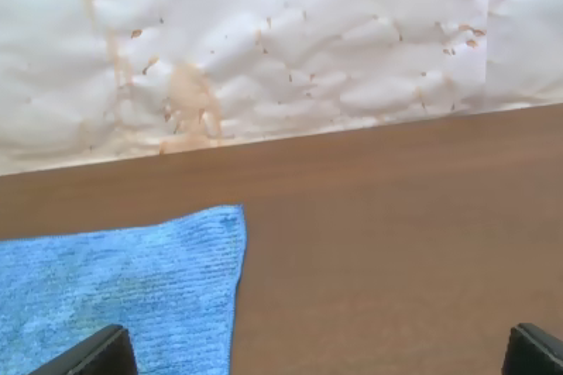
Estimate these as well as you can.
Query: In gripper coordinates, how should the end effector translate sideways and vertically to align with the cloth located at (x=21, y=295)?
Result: left: 25.1 centimetres and down: 17.7 centimetres
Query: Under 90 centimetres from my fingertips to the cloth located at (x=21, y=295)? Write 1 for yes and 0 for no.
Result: 1
